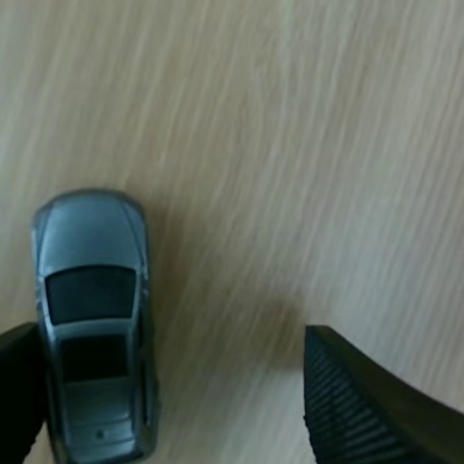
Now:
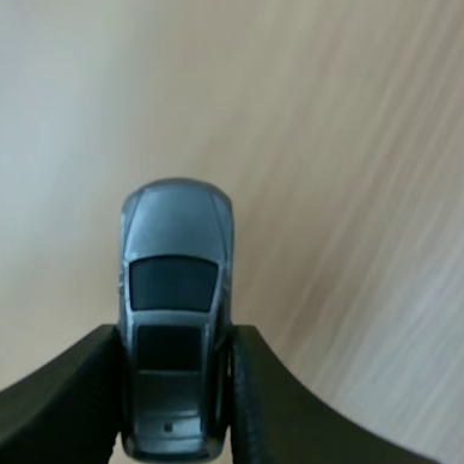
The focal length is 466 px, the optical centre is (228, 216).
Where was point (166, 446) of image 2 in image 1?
moved
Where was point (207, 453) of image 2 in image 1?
on the gripper
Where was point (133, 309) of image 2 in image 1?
moved
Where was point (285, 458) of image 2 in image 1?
on the gripper
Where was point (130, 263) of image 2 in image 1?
moved
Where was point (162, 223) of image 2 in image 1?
moved
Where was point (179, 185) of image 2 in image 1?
moved
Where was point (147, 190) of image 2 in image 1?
moved
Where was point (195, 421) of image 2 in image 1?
moved
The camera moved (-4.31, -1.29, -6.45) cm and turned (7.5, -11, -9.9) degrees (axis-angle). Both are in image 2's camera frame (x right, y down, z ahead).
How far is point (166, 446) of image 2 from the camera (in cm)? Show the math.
Match in image 1: it moved, so can't triangulate
Estimated depth ≈ 10.4 cm
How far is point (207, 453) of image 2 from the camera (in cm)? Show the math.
Match in image 1: it moves with the camera, so can't triangulate
Estimated depth ≈ 10.5 cm
